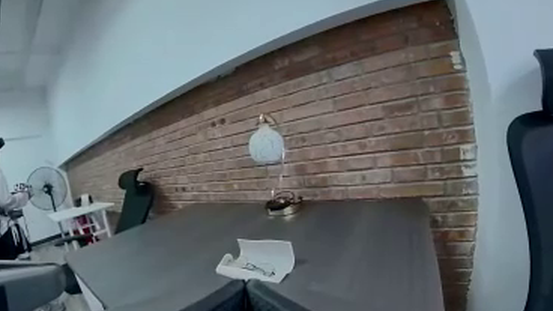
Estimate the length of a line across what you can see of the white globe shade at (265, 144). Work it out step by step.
True size ≈ 14.6 cm
Opposite edges: (265, 123), (265, 163)
Apparent size = 163 - 123 = 40 px
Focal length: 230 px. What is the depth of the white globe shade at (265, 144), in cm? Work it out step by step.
Depth = focal length · true size / apparent size = 230 · 14.6 / 40 = 84.0 cm
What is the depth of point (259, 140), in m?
0.815
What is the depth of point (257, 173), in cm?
112.7
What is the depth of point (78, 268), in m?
0.647
